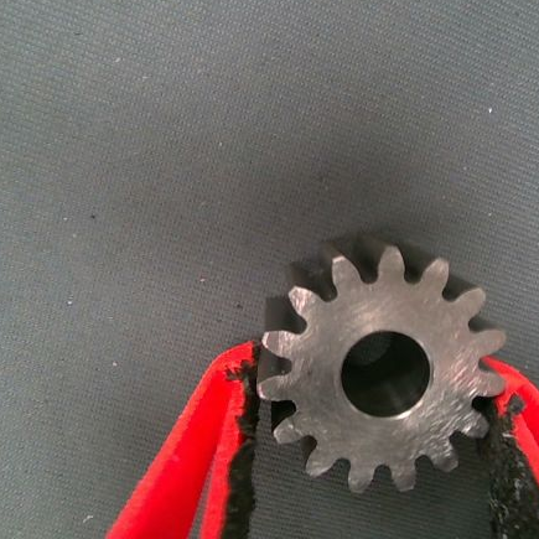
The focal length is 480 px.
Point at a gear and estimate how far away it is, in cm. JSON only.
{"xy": [381, 374], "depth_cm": 9.2}
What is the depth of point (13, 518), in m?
0.100
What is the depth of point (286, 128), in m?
0.096
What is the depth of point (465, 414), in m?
0.081
